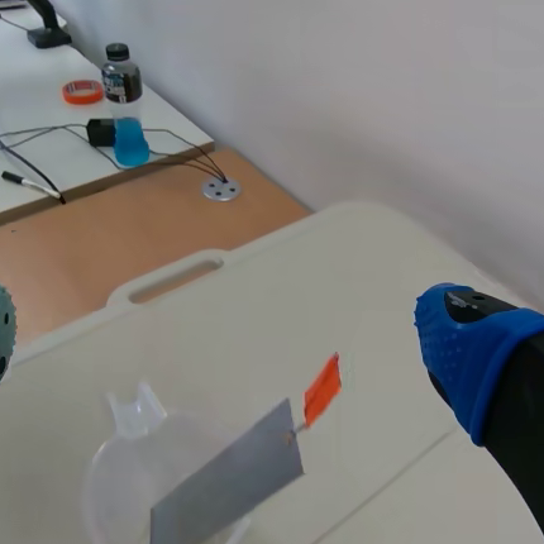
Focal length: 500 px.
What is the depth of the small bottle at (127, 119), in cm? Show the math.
Real span ≈ 22.4 cm
Endpoints: (116, 43), (135, 165)
Span in pixels = √((135 - 116)² + (165 - 43)²) = 123 px
Depth = focal length × real span / span in pixels = 500 × 22.4 / 123 = 91.1 cm
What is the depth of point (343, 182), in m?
0.829
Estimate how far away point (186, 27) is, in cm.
99.0
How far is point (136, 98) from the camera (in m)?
0.909
